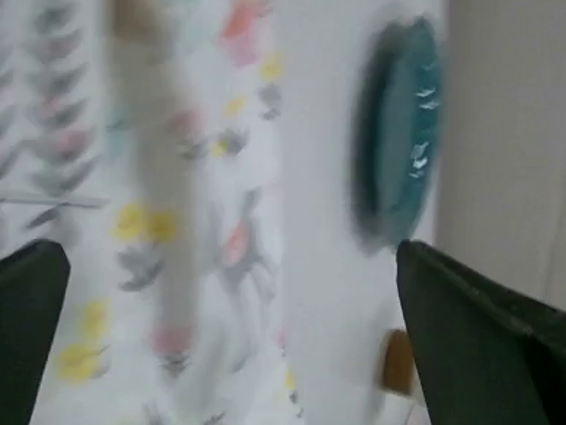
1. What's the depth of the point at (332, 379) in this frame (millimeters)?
464 millimeters
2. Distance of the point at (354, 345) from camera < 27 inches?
yes
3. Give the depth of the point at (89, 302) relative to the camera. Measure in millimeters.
191 millimeters
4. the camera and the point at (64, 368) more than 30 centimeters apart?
no
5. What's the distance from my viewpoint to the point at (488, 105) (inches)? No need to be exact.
29 inches
